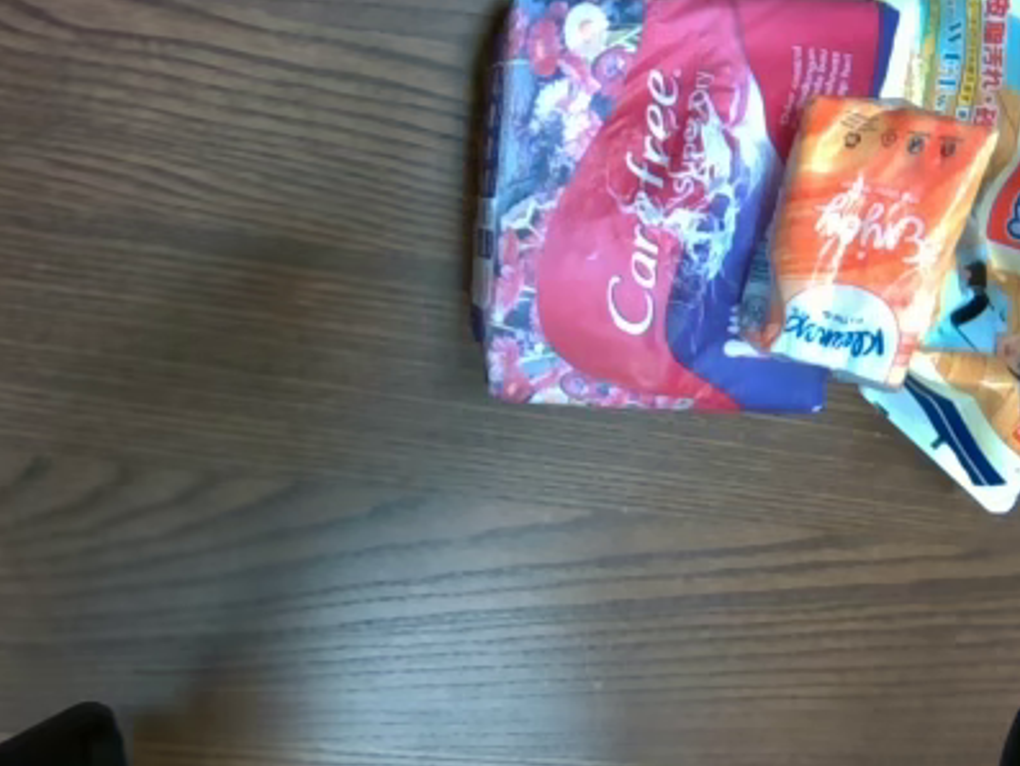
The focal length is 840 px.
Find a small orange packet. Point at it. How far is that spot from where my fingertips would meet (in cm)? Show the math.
Where the fingertips would meet: pixel (540, 753), depth ≈ 9.5 cm
Small orange packet: pixel (890, 160), depth ≈ 22.8 cm
Ahead = object depth - fingertip depth = 22.8 - 9.5 = 13.3 cm
Right of the fingertips ≈ 9.5 cm
Down from the fingertips ≈ -11.5 cm
Straight-line distance = √(ahead² + right² + down²) = √(13.3² + 9.5² + (-11.5)²) = 20.0 cm
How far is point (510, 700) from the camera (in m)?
0.36
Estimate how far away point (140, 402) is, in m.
0.31
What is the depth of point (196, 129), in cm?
28.4
